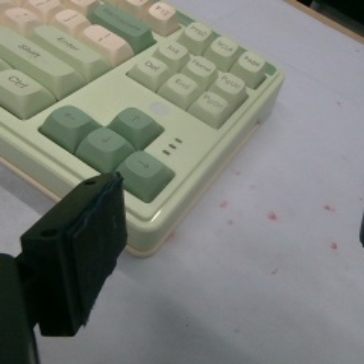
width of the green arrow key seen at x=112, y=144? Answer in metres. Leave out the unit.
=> 0.017
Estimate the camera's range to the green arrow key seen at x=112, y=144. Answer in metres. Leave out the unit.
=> 0.135
